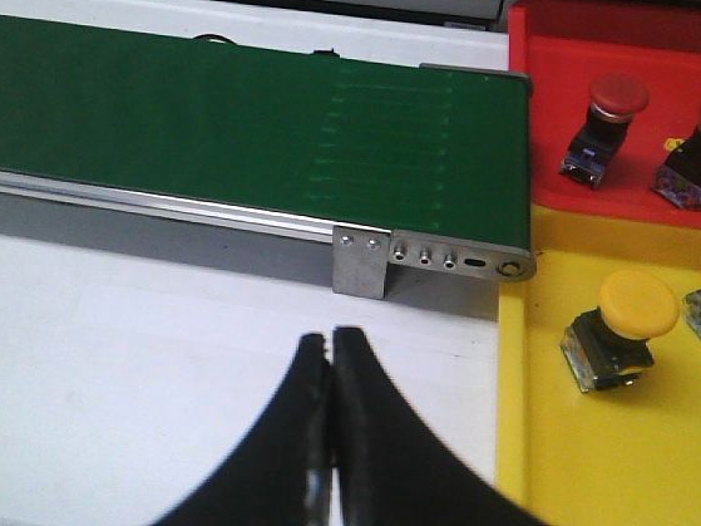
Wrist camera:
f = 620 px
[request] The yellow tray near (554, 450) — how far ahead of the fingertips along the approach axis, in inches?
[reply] ~6.8 in
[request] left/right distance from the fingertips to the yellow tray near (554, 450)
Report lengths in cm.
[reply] Right by 11.9 cm
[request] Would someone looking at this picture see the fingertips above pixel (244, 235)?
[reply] No
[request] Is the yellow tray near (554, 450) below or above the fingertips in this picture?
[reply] Below
